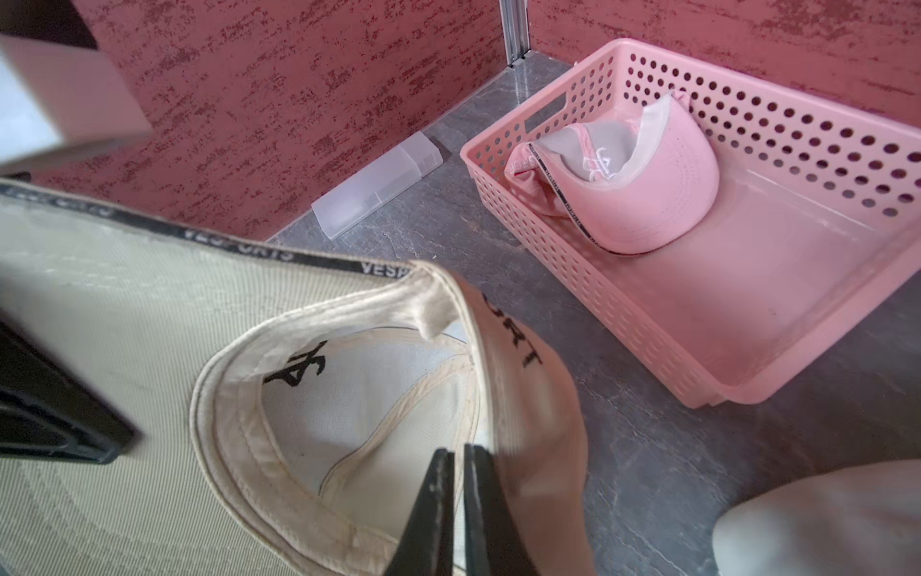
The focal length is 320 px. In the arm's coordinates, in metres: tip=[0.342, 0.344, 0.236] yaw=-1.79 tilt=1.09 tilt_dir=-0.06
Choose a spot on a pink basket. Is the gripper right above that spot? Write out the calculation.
Pink basket: pixel (727, 308)
Where the gripper would land: (530, 503)
Gap right in the picture ~ 0.195 m
Gap up in the picture ~ 0.140 m
Picture right, in the arm's axes = (cos(yaw), sin(yaw)) = (cos(-1.79), sin(-1.79)) = (-0.217, -0.976)
Picture up, in the arm's axes = (-sin(yaw), cos(yaw)) = (0.976, -0.217)
Move = gap right * picture right + gap up * picture up = 0.195 * (-0.217, -0.976) + 0.140 * (0.976, -0.217) = (0.094, -0.221) m
Goal = tip + move = (0.342, 0.344) + (0.094, -0.221) = (0.436, 0.123) m
Distance to move = sqrt(0.094**2 + (-0.221)**2) = 0.240 m
Lined up (within 0.02 m)? 0.240 >= 0.02, so no
